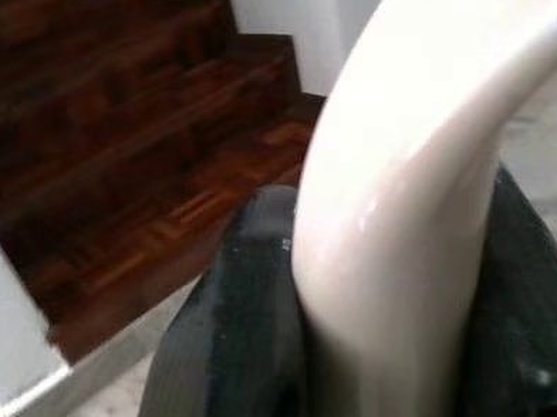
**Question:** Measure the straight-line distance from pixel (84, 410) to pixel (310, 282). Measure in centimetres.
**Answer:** 114.7

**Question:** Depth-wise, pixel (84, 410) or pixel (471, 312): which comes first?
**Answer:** pixel (471, 312)

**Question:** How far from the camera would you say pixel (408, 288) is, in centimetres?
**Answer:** 5.7

